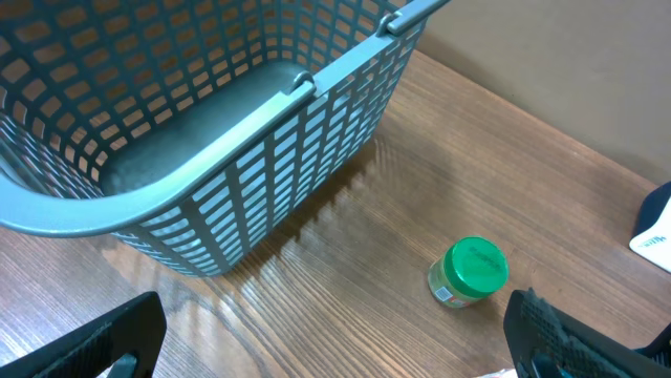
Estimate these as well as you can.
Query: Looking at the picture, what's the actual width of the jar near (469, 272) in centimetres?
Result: About 6 cm.
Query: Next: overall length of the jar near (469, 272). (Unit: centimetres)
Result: Around 9 cm, longest side.
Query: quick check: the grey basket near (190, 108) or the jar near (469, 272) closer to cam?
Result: The jar is the nearer one.
